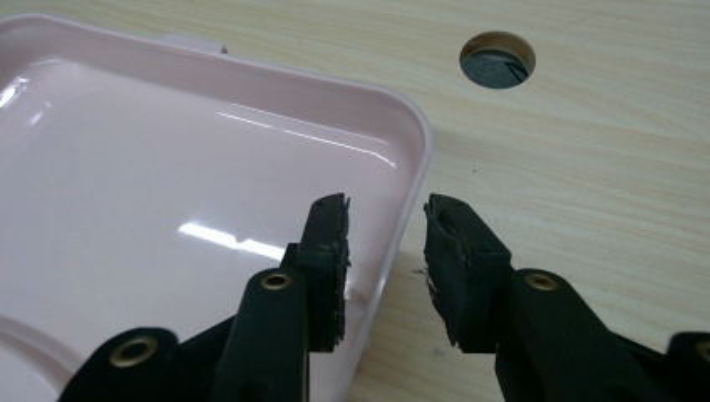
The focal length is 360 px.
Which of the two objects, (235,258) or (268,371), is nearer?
(268,371)

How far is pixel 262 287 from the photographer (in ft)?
0.227

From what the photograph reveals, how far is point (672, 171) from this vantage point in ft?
0.662

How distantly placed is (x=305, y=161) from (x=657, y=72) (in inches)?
8.84

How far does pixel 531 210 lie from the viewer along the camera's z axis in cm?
20.6

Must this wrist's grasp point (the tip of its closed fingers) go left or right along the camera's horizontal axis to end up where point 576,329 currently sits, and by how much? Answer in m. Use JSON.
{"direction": "right", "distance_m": 0.027}

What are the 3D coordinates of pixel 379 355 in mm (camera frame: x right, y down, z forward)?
(14, 81, 191)

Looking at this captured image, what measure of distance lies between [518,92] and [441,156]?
0.067 metres

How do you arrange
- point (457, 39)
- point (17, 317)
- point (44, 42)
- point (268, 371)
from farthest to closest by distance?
1. point (457, 39)
2. point (44, 42)
3. point (17, 317)
4. point (268, 371)

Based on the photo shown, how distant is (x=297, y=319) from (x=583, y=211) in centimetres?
19.7

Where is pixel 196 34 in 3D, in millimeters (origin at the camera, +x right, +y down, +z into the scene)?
(-128, -136, 294)

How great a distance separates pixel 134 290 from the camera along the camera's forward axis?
0.175m

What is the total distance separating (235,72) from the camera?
178mm

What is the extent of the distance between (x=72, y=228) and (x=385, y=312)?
0.560 ft

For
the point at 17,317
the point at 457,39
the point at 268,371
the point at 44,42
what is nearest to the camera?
the point at 268,371

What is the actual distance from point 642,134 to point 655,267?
0.257ft

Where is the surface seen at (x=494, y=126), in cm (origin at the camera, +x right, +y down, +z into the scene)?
(8.9, -4.7, 22.8)

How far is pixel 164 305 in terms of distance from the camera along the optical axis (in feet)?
0.564

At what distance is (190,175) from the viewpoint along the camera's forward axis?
19.1 cm

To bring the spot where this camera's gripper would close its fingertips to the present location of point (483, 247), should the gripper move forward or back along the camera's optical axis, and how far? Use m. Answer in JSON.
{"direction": "back", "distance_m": 0.037}

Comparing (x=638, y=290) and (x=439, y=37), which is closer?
(x=638, y=290)

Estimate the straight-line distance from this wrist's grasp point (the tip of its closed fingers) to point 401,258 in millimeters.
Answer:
100

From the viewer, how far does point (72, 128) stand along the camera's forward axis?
20.5 centimetres

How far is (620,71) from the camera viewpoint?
0.749 feet

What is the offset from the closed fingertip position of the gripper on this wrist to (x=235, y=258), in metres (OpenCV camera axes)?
(-0.067, 0.020, 0.066)

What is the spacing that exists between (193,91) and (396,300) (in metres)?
0.160

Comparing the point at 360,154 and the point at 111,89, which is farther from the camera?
the point at 111,89
